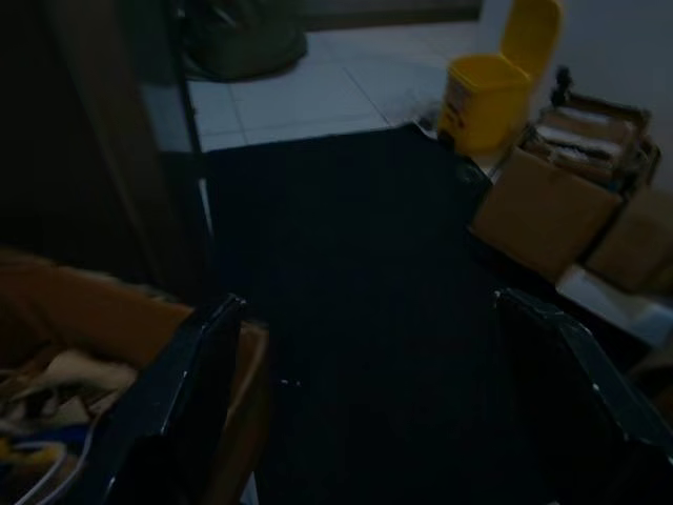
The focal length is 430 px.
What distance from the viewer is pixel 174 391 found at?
0.234 ft

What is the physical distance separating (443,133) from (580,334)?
1.462 m

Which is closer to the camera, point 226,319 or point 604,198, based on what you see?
point 226,319

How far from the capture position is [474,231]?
1.087m

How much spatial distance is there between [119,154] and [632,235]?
943 millimetres

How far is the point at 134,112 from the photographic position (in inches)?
18.43

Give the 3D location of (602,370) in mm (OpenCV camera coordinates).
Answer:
(46, 21, 76)

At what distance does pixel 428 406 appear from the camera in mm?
846

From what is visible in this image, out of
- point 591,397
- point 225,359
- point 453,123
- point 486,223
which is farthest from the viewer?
point 453,123

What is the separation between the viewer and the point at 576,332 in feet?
0.277

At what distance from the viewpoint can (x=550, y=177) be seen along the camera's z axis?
3.106ft

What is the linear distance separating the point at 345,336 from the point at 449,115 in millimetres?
858

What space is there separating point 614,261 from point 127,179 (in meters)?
0.930

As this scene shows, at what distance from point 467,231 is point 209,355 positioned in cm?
117.3

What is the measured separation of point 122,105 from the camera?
0.458 metres

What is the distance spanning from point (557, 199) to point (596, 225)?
9.6cm

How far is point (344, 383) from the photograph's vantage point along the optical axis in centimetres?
86.5

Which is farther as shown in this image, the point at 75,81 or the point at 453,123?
the point at 453,123

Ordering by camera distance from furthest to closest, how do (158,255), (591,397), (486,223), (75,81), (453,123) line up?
(453,123) → (486,223) → (158,255) → (75,81) → (591,397)

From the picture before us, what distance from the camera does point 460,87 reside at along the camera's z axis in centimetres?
132.3

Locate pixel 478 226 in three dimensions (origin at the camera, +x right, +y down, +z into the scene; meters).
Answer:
(0.346, -0.063, 1.074)

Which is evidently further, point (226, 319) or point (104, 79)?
point (104, 79)

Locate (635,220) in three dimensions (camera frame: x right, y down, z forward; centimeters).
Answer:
(60.3, -6.5, 87.5)
